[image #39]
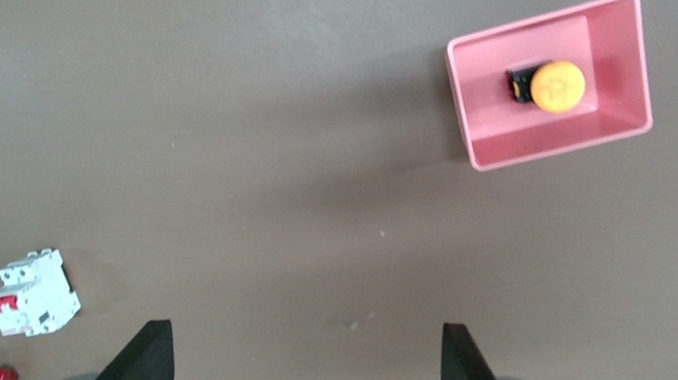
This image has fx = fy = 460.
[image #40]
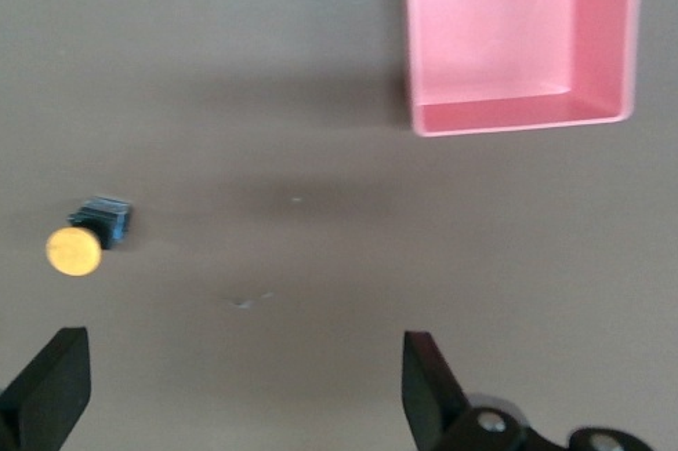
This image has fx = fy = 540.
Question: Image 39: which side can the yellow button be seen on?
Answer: Right

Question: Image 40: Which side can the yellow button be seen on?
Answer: Left

